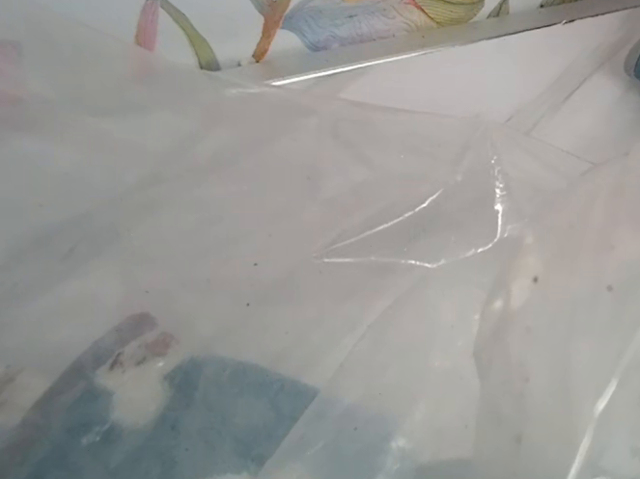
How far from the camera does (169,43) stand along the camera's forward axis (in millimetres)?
481

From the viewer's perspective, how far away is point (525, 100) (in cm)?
45.0

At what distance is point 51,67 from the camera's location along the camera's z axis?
47.5 centimetres

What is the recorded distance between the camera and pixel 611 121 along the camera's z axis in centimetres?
43.1

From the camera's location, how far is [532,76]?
0.465 m

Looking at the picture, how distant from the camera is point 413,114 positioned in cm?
44.4
